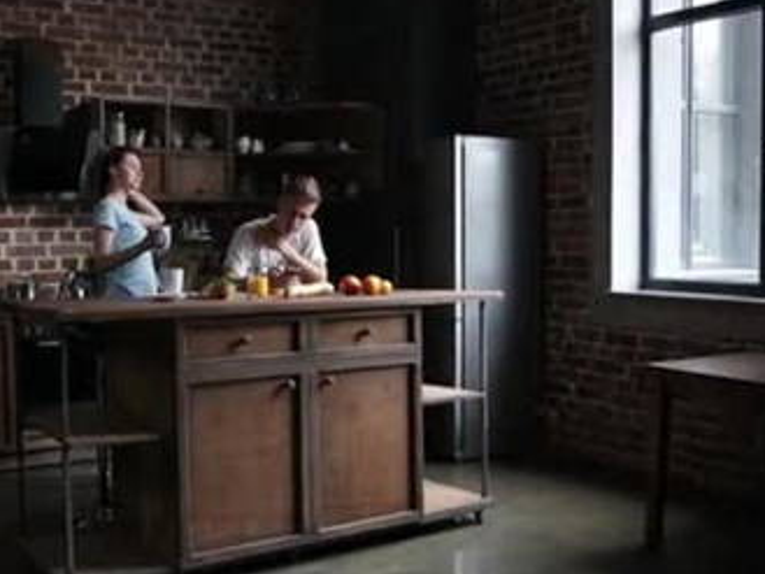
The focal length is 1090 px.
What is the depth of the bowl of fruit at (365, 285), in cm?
424.6
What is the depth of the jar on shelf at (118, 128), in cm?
601.2
